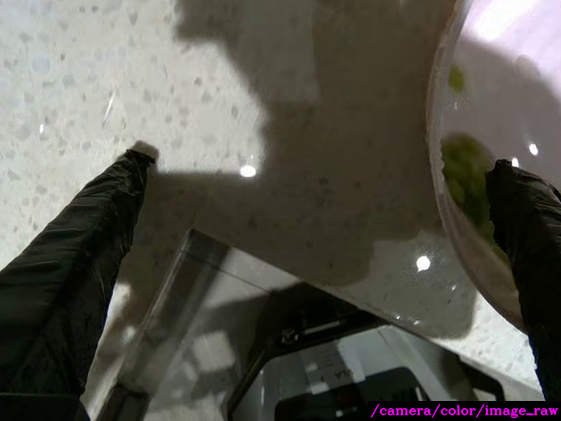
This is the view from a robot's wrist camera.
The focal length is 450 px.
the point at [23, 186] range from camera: 15.6 cm
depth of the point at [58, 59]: 14.9 cm
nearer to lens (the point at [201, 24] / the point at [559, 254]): The point at [559, 254]
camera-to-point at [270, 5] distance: 14.7 cm
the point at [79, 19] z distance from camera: 14.6 cm
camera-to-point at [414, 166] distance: 16.1 cm
